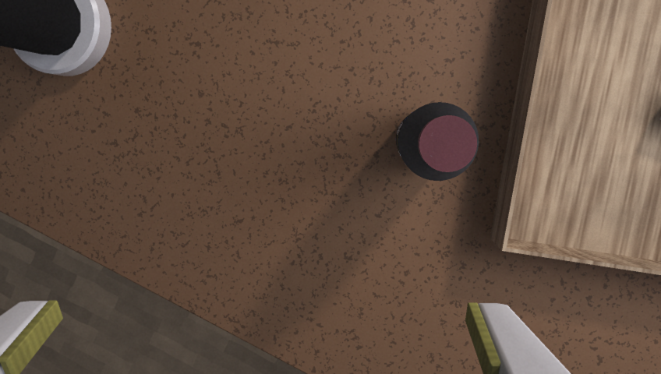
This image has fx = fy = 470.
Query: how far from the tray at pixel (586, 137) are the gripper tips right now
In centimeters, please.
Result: 36.7 cm
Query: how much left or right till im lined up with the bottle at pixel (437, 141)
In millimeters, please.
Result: Right: 67 mm
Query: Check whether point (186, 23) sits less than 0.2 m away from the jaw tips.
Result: No
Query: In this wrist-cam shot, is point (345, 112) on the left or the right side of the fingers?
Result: Right
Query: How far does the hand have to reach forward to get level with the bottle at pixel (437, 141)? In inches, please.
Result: 6.2 in
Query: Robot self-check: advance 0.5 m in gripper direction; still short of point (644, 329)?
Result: No
